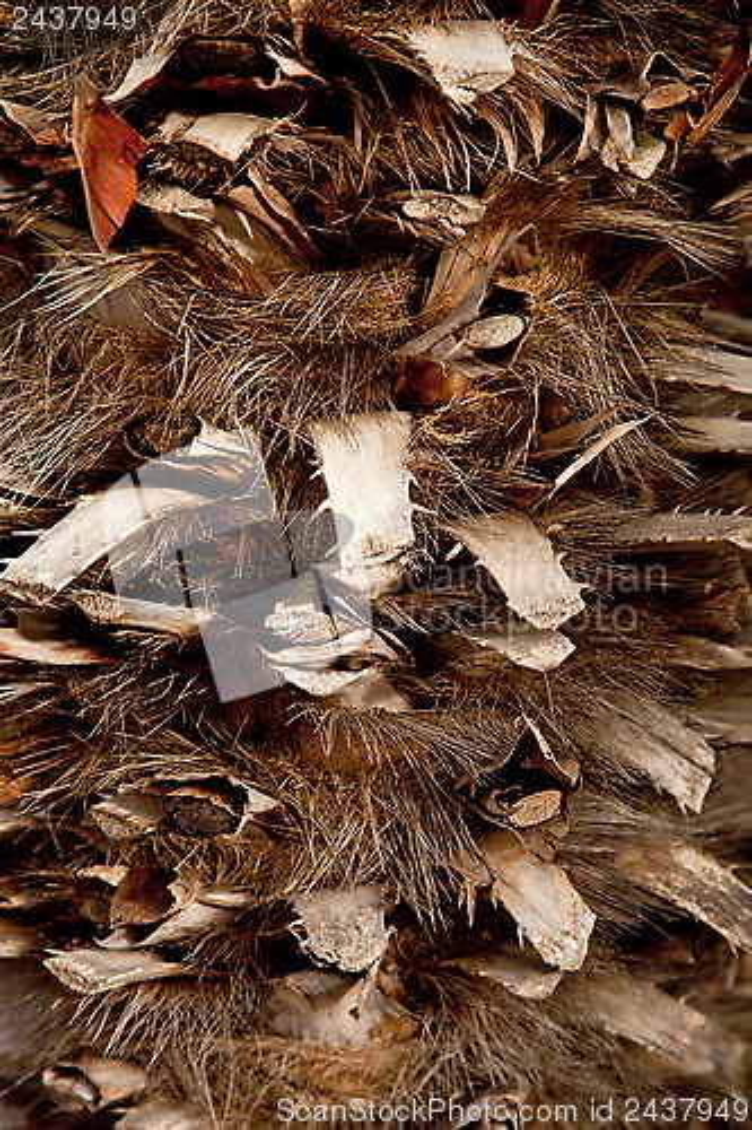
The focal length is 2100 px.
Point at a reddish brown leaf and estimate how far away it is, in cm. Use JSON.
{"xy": [105, 161], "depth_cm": 86.9}
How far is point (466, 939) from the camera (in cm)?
100.3
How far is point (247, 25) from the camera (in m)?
0.879
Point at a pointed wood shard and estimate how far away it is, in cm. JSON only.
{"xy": [369, 493], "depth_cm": 87.4}
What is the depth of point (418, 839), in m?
0.955
